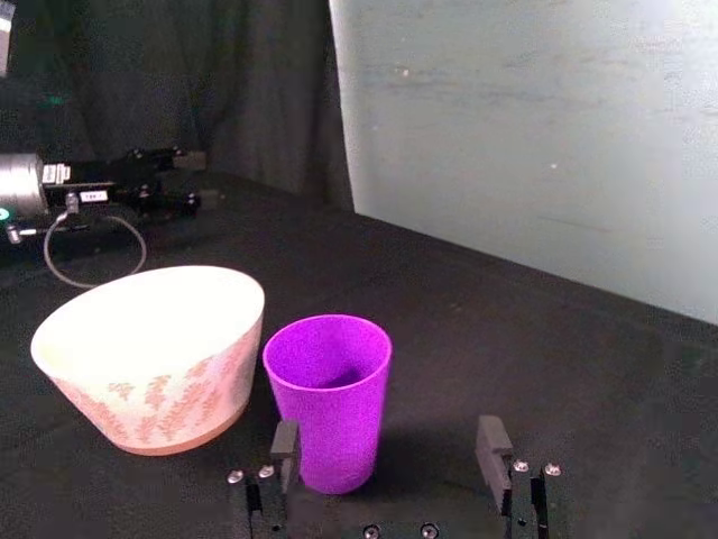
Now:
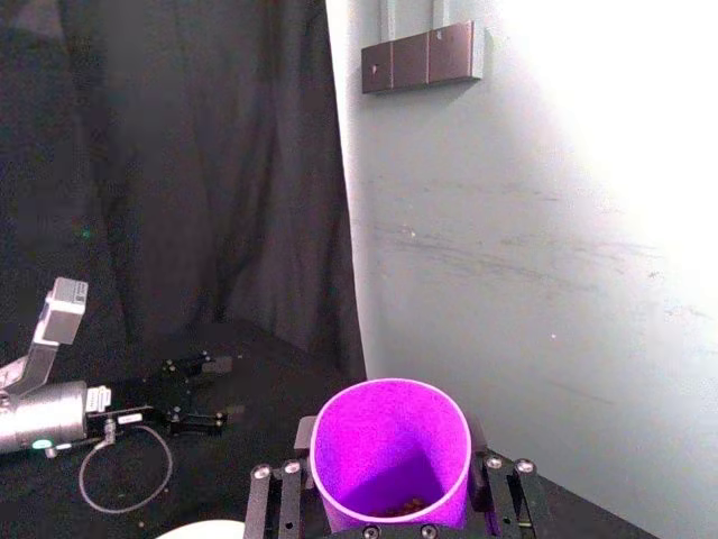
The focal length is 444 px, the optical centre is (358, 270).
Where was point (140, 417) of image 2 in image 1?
[105, 195]
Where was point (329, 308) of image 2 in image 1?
[317, 162]
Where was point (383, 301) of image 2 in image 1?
[374, 156]
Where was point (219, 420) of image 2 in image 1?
[191, 199]
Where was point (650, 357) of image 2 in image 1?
[654, 173]
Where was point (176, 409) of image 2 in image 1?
[144, 186]
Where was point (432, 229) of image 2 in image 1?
[426, 63]
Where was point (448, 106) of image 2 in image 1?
out of view
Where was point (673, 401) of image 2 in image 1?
[674, 217]
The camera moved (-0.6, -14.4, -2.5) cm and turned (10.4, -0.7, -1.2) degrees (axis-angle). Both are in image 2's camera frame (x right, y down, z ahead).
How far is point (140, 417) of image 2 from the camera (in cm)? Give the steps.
Same point in image 1: (105, 195)
Lens distortion: small
Corrected for the turn = (105, 195) rotated by (-10.4, 0.7, 1.2) degrees = (117, 271)
Parallax in y = 271 - 417 = -146 px
Pixels from centre = 271 - 270 = 1 px
Depth = (focal length × move down - pixels from centre × move ahead) / parallax = (444 × (-14.4) - 1 × (-2.5)) / (-146) = (-6393.6 - (-2.5)) / (-146) = -6391.1 / (-146) = 43.8 cm
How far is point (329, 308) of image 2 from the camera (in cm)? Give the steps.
Same point in image 1: (317, 162)
Lens distortion: small
Corrected for the turn = (317, 162) rotated by (-10.4, 0.7, 1.2) degrees = (325, 244)
Parallax in y = 244 - 308 = -64 px
Pixels from centre = 244 - 270 = -26 px
Depth = (focal length × move down - pixels from centre × move ahead) / parallax = (444 × (-14.4) - (-26) × (-2.5)) / (-64) = (-6393.6 - 65) / (-64) = -6458.6 / (-64) = 100.9 cm
